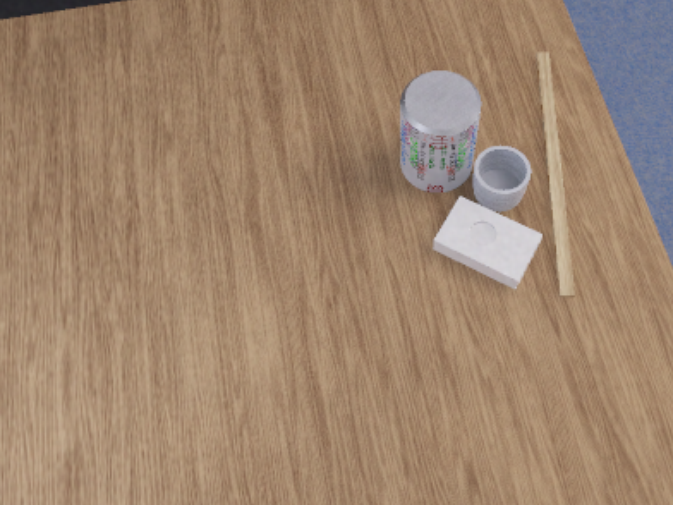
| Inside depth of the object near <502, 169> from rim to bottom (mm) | 34 |
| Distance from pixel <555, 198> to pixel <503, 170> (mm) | 59 |
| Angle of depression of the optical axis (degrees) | 64 |
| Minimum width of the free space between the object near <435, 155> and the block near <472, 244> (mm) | 16 |
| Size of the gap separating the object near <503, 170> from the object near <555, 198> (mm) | 25 |
